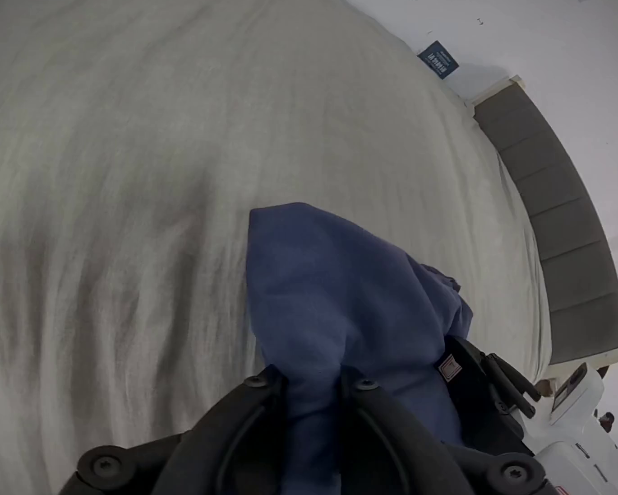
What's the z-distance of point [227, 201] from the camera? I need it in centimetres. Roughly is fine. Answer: 14 cm.
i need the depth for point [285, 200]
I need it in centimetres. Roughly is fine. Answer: 16 cm.
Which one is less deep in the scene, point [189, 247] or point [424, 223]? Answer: Point [189, 247].
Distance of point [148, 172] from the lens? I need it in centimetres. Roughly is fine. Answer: 11 cm.
